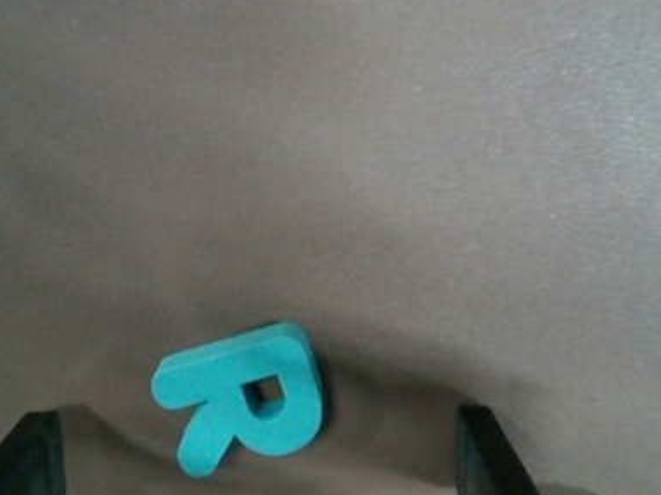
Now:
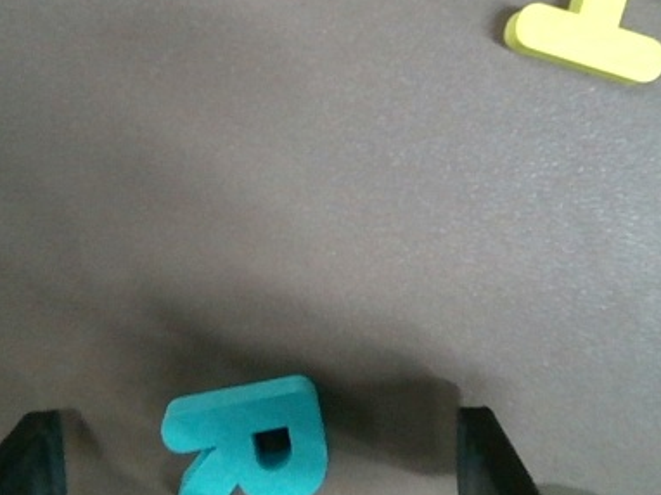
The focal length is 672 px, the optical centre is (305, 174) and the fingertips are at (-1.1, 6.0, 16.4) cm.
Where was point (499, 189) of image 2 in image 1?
[475, 105]
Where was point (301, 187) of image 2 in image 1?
[267, 129]
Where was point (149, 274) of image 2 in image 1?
[151, 250]
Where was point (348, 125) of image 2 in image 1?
[306, 56]
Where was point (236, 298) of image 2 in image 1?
[232, 266]
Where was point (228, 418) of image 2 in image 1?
[219, 370]
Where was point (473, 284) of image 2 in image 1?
[458, 210]
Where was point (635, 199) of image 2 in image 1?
[629, 99]
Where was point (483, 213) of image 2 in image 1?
[461, 133]
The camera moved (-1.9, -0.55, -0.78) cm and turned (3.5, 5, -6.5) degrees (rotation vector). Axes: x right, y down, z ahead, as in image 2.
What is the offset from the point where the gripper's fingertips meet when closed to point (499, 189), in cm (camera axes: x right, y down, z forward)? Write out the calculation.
Same point in image 1: (475, 105)
Lens distortion: small
With the camera's turn undone = (475, 105) rotated by (-3.5, -5, 6.5) degrees = (418, 163)
Shift in x = 418 − 499 = -81 px
Pixels from centre = 418 − 305 = 113 px
Depth = (focal length × move right − pixels from centre × move ahead) ÷ shift = (672 × (-1.9) − 113 × (-0.78)) ÷ (-81) = (-1276.8 − (-88.14)) ÷ (-81) = -1188.66 ÷ (-81) = 14.7 cm
Right of the camera = (x − centre x) × depth ÷ focal length = (499 − 305) × 14.7 ÷ 672 = 4.2 cm
Down from the camera = (y − centre y) × depth ÷ focal length = (189 − 174) × 14.7 ÷ 672 = 0.3 cm
From the fingertips = (right, down, depth) − fingertips = (4.2, 0.3, 14.7) − (-1.1, 6.0, 16.4) = (5.3, -5.7, -1.7) cm
Between the fingers? no
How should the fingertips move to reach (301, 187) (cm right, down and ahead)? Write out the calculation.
Same point in image 1: (267, 129)
Lens distortion: small
With the camera's turn undone = (267, 129) rotated by (-3.5, -5, 6.5) degrees = (211, 162)
Shift in x = 211 − 301 = -90 px
Pixels from centre = 211 − 305 = -94 px
Depth = (focal length × move right − pixels from centre × move ahead) ÷ shift = (672 × (-1.9) − (-94) × (-0.78)) ÷ (-90) = (-1276.8 − 73.32) ÷ (-90) = -1350.12 ÷ (-90) = 15.0 cm
Right of the camera = (x − centre x) × depth ÷ focal length = (301 − 305) × 15.0 ÷ 672 = -0.1 cm
Down from the camera = (y − centre y) × depth ÷ focal length = (187 − 174) × 15.0 ÷ 672 = 0.3 cm
From the fingertips = (right, down, depth) − fingertips = (-0.1, 0.3, 15.0) − (-1.1, 6.0, 16.4) = (1.0, -5.7, -1.4) cm
Between the fingers? no
